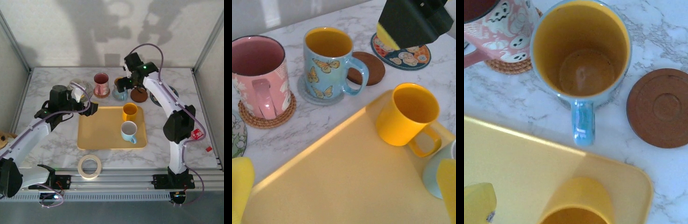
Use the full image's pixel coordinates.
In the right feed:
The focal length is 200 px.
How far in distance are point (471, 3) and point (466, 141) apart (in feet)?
0.620

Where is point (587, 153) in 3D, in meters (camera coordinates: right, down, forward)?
(0.015, 0.055, 0.269)

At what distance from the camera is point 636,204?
26.6 cm

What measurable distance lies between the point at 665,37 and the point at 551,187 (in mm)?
265

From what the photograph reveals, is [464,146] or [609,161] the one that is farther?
[464,146]

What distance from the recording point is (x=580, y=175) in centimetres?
27.6

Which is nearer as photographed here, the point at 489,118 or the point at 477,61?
the point at 477,61

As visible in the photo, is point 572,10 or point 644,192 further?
point 644,192

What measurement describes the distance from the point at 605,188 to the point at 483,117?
0.650ft

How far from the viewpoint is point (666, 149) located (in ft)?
0.887

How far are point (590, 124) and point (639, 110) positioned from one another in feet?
0.391

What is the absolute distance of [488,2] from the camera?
0.570ft

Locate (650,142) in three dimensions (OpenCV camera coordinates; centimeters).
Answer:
(10.1, 4.2, 26.7)

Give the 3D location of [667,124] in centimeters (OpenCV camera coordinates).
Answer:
(12.5, 1.7, 26.5)

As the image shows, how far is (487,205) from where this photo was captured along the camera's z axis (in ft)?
0.300

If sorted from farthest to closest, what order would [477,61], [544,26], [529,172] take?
[529,172]
[477,61]
[544,26]

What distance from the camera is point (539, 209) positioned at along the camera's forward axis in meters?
0.279

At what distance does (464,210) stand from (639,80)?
245 mm

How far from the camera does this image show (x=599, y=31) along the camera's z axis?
0.659ft

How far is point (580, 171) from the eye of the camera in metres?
0.276

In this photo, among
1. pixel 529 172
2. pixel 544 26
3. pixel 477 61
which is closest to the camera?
pixel 544 26

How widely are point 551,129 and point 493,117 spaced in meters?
0.084

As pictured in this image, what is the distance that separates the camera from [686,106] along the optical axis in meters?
0.263
